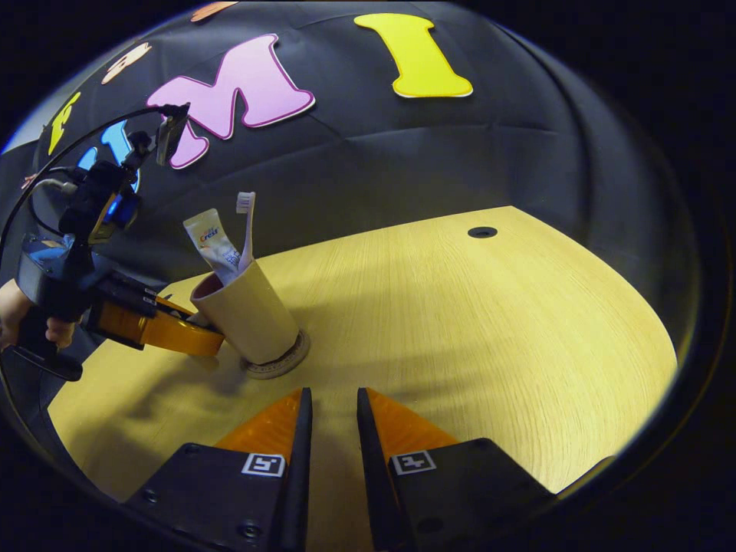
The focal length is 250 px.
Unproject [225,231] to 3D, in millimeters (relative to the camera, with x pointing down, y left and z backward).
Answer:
(-132, 350, -530)

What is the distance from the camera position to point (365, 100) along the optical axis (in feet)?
1.167

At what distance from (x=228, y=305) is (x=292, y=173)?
378mm

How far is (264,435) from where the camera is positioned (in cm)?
8.2

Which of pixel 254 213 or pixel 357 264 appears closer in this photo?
pixel 357 264

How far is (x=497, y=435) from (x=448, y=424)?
41 mm

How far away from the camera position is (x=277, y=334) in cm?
22.6

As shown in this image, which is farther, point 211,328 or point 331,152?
point 331,152

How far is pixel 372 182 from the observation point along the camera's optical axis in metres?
0.480

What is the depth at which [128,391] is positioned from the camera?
204 millimetres

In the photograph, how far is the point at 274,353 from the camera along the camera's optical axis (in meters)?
0.224

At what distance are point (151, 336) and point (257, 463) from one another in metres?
0.174

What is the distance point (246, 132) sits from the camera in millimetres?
368

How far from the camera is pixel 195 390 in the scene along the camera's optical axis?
210mm

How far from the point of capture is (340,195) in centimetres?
49.8

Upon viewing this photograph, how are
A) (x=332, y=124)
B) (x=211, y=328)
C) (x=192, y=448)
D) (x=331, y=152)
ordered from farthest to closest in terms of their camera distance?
(x=331, y=152) > (x=332, y=124) > (x=211, y=328) > (x=192, y=448)

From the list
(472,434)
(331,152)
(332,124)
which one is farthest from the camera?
(331,152)

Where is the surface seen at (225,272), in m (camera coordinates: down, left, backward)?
(-0.004, 0.126, -0.191)

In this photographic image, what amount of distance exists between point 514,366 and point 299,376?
20.2 centimetres

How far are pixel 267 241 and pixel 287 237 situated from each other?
2.13 inches

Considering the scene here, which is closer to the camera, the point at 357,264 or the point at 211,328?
the point at 211,328

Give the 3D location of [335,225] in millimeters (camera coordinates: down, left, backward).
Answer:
(-131, 72, -550)

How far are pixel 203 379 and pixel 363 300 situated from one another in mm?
240
